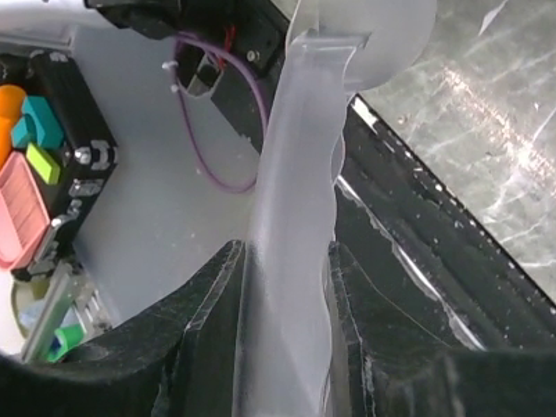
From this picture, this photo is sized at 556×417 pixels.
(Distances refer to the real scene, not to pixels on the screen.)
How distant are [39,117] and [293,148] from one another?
0.655 m

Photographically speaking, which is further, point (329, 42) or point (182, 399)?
point (329, 42)

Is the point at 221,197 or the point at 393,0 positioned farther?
the point at 221,197

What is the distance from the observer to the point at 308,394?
0.129 m

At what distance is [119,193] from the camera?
2.459 feet

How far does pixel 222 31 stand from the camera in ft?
1.853

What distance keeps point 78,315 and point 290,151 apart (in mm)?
792

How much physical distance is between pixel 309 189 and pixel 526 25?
30.0cm

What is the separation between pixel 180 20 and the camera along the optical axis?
522 mm

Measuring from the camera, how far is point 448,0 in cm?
40.8

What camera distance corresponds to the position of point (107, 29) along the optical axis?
0.742 meters

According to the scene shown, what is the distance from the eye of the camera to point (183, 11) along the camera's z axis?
51.8 centimetres

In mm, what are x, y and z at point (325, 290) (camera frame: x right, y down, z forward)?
(12, 20, 136)

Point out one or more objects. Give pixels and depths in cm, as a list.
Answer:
- translucent scoop [332, 61]: 17.2 cm

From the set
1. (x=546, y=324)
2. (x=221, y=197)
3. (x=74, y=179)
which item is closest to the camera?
(x=546, y=324)

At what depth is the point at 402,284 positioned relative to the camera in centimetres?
45.1

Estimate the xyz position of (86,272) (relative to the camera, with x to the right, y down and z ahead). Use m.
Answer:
(-0.284, 0.094, 0.830)

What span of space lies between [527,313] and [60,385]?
397 millimetres
